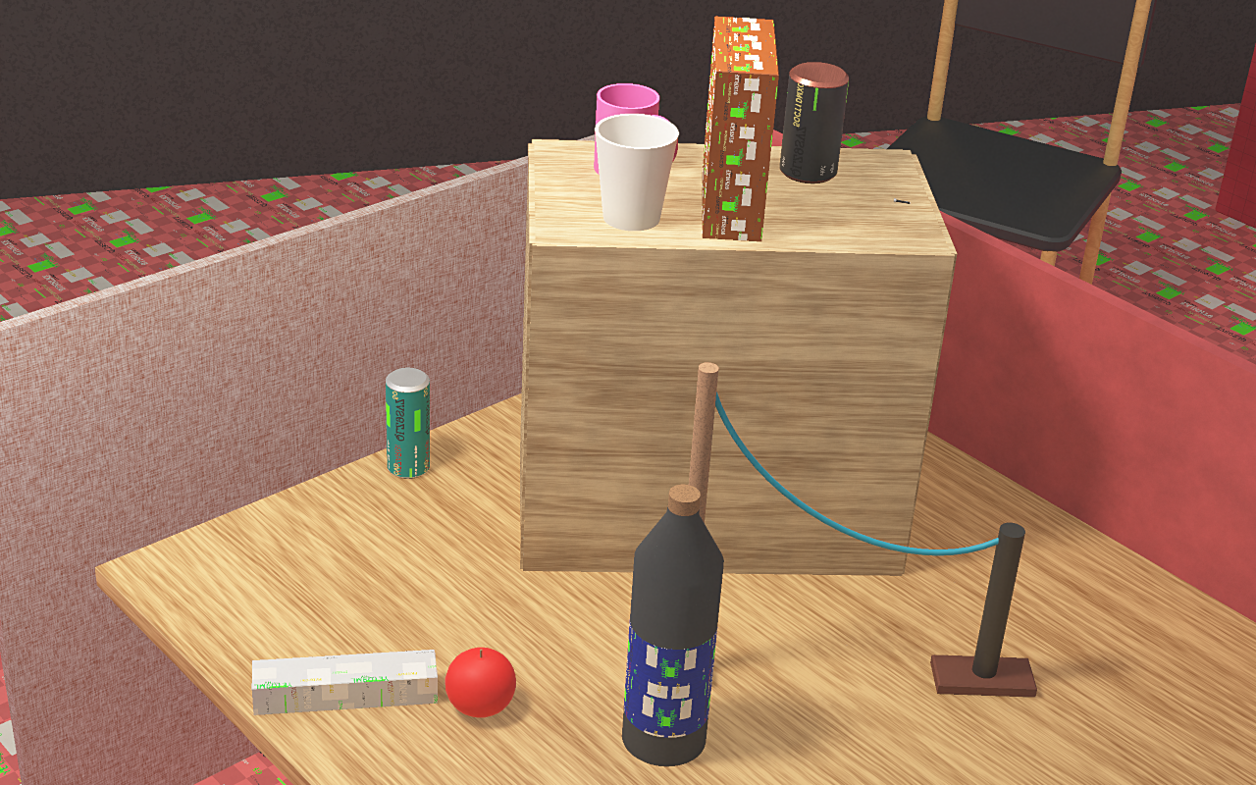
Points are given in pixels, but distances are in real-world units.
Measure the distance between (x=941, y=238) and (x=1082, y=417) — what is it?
0.385 meters

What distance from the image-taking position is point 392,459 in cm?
232.2

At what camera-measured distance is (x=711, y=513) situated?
215.8cm

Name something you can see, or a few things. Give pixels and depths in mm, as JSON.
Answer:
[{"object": "cup", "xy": [634, 169], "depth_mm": 1952}]

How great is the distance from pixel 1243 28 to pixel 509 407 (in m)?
3.418

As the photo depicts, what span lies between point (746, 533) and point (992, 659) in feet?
1.046

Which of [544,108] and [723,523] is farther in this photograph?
[544,108]

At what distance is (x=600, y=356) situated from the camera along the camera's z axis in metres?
2.038

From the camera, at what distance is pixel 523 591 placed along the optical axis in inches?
84.96

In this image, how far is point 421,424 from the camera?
2294 millimetres

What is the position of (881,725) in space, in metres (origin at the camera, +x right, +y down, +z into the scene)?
(0.269, 0.353, 1.998)

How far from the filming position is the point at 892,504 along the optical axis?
216.4 cm

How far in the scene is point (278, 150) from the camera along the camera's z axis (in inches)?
179.13

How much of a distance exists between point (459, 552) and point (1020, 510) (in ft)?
2.293

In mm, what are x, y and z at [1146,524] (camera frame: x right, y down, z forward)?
(620, 158, 2257)

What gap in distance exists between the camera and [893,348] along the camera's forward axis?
80.75 inches

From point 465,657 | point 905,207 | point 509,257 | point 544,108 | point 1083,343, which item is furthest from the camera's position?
point 544,108

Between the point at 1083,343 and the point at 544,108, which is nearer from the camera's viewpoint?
the point at 1083,343
